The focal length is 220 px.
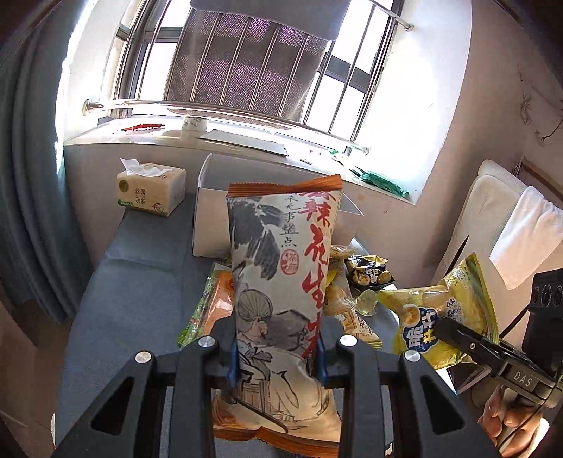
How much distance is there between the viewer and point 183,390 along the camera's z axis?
5.1 cm

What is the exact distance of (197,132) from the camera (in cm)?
61.6

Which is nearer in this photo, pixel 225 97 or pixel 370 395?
pixel 370 395

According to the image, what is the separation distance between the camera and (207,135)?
0.597 meters

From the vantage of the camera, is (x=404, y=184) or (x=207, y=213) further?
(x=404, y=184)

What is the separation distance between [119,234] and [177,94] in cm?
72.2

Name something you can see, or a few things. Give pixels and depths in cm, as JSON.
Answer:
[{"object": "crinkly ink-printed bag", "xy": [281, 282], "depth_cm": 7.7}, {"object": "loose snack packets", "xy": [211, 299], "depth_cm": 24.9}, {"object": "white box", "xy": [211, 218], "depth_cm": 30.4}]

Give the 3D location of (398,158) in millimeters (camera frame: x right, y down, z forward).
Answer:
(526, -373, 778)

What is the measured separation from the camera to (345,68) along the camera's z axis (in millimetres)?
719

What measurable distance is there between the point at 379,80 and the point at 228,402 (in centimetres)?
134.4

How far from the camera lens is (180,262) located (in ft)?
1.034

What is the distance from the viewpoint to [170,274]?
28.9 centimetres

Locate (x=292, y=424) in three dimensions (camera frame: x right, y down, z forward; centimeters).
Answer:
(0.7, 7.9, 7.0)

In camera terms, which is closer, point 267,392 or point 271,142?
point 267,392

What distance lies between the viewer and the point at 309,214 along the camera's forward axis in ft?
0.261

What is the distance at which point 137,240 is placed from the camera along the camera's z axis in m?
0.319

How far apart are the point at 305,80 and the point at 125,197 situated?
843 mm

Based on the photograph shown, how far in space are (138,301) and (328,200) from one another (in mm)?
268
